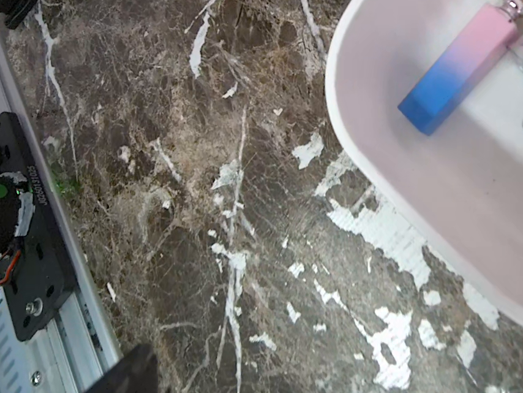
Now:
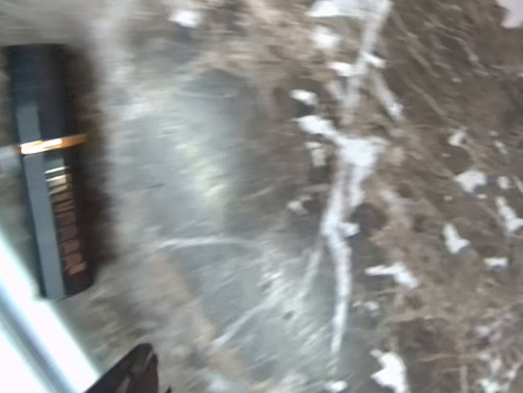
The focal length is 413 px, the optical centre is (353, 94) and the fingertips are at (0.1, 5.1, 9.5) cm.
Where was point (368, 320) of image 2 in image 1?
[253, 375]
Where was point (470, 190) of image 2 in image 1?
[297, 277]
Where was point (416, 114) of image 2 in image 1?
[263, 232]
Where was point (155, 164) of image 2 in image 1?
[157, 282]
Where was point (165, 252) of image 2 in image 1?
[161, 333]
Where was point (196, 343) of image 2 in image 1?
[175, 391]
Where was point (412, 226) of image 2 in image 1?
[269, 305]
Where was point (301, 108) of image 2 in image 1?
[211, 240]
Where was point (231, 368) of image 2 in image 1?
out of view
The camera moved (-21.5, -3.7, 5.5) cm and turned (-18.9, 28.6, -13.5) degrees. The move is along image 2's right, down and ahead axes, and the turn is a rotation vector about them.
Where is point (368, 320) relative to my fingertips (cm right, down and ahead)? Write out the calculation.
In image 1: (253, 375)
Lens distortion: small
Without the rotation = (253, 375) rotated by (18.9, -28.6, 13.5) degrees = (-42, 202)
Disparity in x = -42 - 368 = -410 px
Pixels from centre = -42 - 353 = -395 px
Depth = (focal length * move right - pixels from centre * move ahead) / disparity = (413 * (-21.5) - (-395) * 5.5) / (-410) = (-8879.5 - (-2172.5)) / (-410) = -6707 / (-410) = 16.4 cm
Right of the camera ~ 0.6 cm
Down from the camera ~ 8.3 cm
From the fingertips = (right, down, depth) - fingertips = (0.6, 8.3, 16.4) - (0.1, 5.1, 9.5) = (0.5, 3.2, 6.9) cm
Between the fingers? no
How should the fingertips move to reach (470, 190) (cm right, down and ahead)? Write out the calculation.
In image 1: (297, 277)
Lens distortion: small
Without the rotation = (297, 277) rotated by (18.9, -28.6, 13.5) degrees = (32, 106)
Disparity in x = 32 - 470 = -438 px
Pixels from centre = 32 - 353 = -321 px
Depth = (focal length * move right - pixels from centre * move ahead) / disparity = (413 * (-21.5) - (-321) * 5.5) / (-438) = (-8879.5 - (-1765.5)) / (-438) = -7114 / (-438) = 16.2 cm
Right of the camera ~ 4.6 cm
Down from the camera ~ 3.5 cm
From the fingertips = (right, down, depth) - fingertips = (4.6, 3.5, 16.2) - (0.1, 5.1, 9.5) = (4.5, -1.6, 6.7) cm
Between the fingers? no
